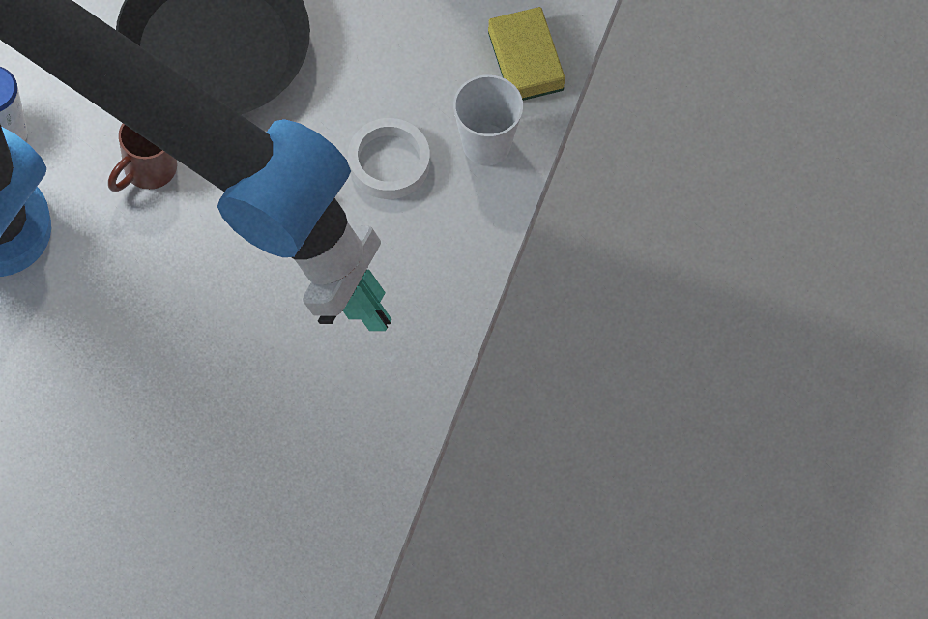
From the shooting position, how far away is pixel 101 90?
3.61 metres

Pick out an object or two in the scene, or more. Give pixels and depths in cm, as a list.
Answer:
- mug [141, 162]: 417.1 cm

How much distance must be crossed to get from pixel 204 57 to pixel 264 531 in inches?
25.00

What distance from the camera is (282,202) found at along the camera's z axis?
142.18 inches

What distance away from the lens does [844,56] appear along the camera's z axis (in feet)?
17.30

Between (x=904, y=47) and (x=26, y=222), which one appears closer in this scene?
(x=26, y=222)

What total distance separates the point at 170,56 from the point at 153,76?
2.291 ft

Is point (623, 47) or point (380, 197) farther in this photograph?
point (623, 47)

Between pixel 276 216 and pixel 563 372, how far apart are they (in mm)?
1490

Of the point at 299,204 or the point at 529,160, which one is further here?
the point at 529,160

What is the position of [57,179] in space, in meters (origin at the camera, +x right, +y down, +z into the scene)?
(-0.496, -0.159, 4.237)

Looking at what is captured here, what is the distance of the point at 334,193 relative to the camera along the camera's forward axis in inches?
144.24

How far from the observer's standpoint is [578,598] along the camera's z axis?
489.7cm

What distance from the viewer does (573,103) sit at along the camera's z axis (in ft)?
14.07

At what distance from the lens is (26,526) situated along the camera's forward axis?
404.3cm

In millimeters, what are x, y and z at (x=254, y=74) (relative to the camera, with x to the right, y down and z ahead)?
(-259, -290, 4298)

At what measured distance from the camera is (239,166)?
3624mm

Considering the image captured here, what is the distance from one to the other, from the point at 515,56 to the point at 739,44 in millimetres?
1067
